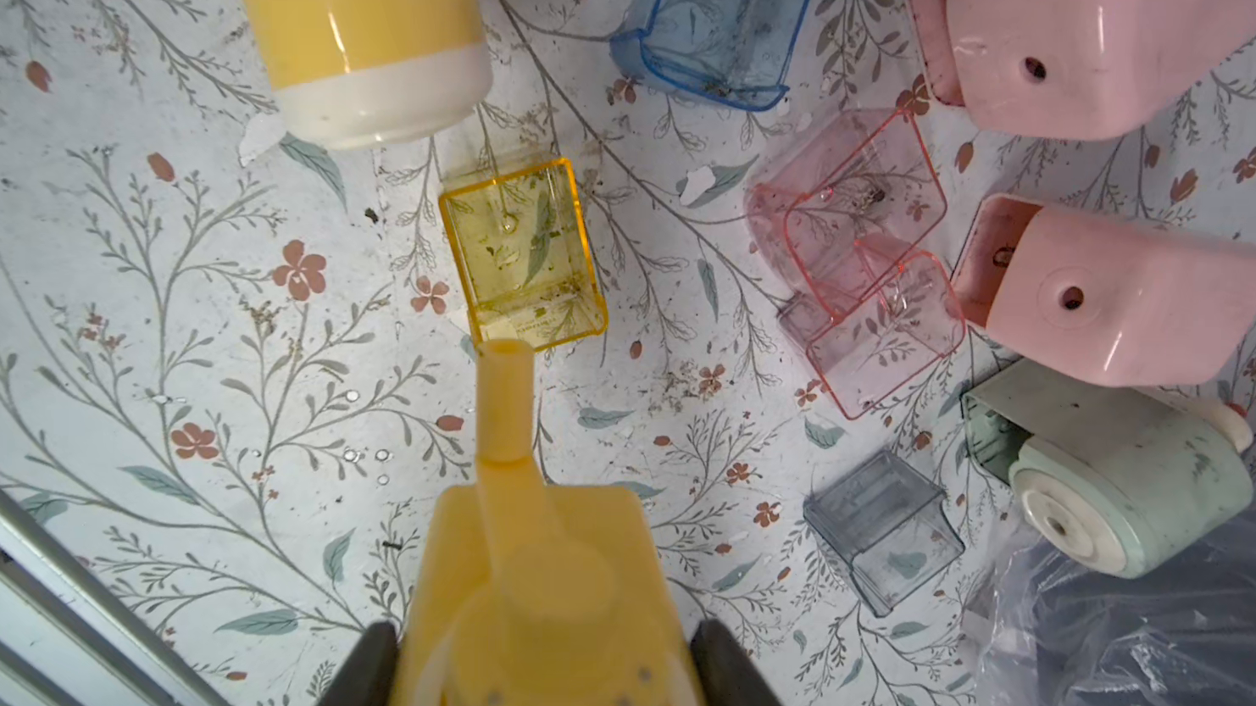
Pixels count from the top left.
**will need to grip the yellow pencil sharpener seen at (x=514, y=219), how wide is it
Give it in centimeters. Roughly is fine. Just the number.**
5

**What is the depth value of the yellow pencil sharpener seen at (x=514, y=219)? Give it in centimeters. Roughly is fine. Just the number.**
21

